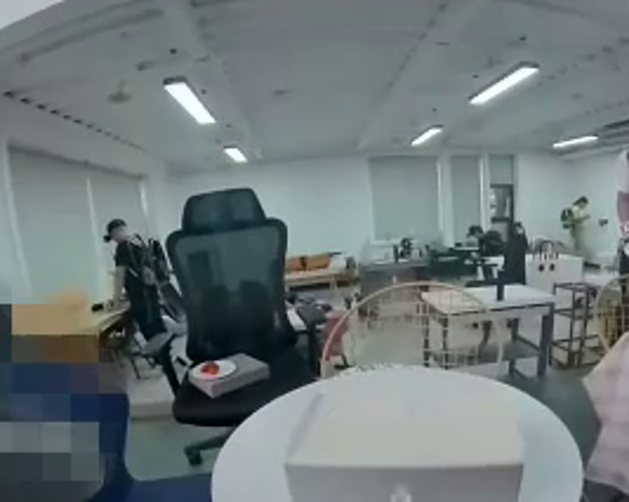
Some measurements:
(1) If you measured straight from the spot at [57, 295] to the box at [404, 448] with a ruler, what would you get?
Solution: 12.7 ft
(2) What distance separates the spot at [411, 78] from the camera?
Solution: 12.2 ft
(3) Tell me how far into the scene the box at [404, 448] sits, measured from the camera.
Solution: 1.0 ft
